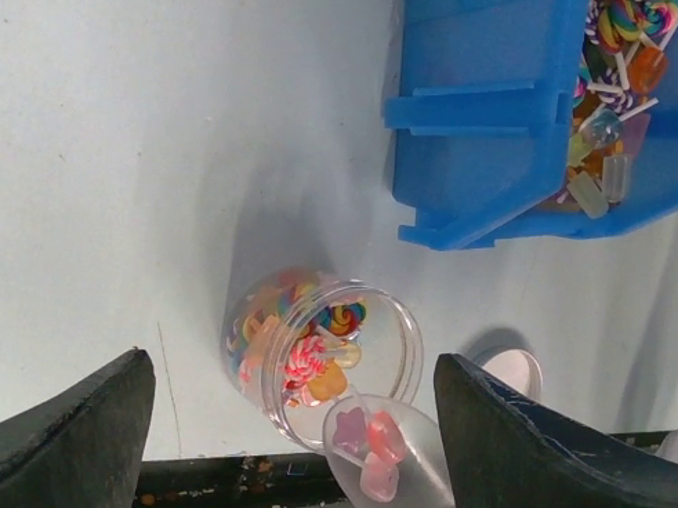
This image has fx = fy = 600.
Operator: The blue bin located at (479, 112) closer than 26 centimetres to the fingertips?
Robot: Yes
Operator: In which direction and by how much should the end effector translate sideways to align with the jar located at (322, 340) in centimeters?
Robot: 1.4 centimetres to the right
Operator: How much does the wrist need to advance for the fingertips to be even with the jar located at (322, 340) in centimeters?
Robot: ~8.8 centimetres
